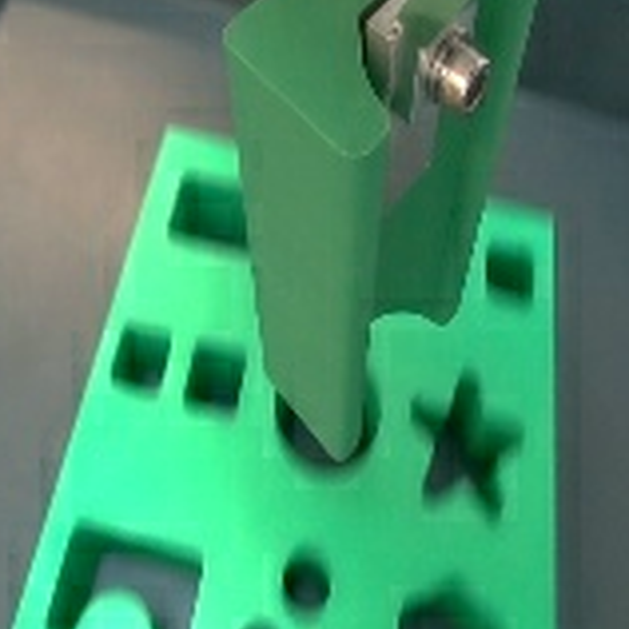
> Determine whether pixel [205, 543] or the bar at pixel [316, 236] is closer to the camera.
bar at pixel [316, 236]
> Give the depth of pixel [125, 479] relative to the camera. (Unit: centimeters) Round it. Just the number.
29
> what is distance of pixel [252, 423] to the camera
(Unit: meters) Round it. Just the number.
0.30
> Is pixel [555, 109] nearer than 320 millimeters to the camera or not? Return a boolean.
False
